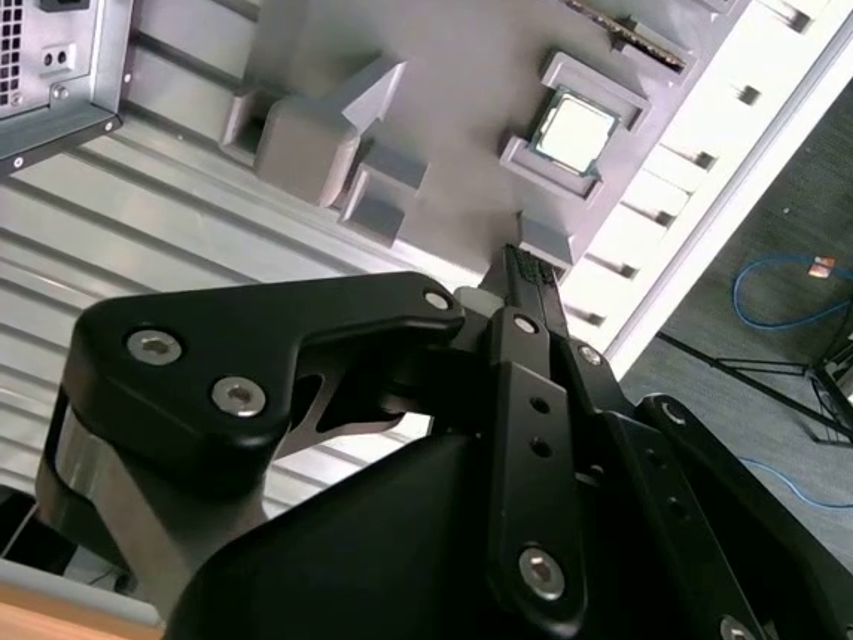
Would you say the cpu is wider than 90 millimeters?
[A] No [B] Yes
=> [A]
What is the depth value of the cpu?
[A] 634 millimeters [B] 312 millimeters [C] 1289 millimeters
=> [B]
